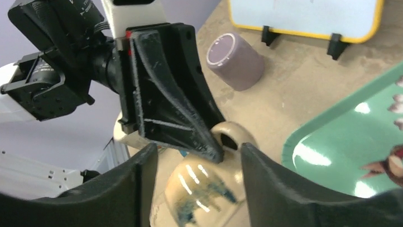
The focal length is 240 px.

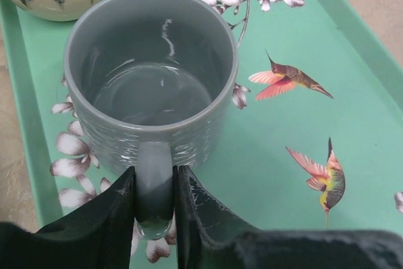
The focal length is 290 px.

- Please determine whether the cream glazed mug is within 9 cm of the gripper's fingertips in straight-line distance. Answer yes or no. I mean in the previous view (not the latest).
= yes
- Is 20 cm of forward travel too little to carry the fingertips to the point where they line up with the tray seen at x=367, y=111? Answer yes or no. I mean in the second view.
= no
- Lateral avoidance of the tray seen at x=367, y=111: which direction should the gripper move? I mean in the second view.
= left
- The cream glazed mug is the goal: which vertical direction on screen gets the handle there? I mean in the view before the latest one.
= down
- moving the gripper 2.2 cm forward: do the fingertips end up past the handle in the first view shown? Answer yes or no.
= no
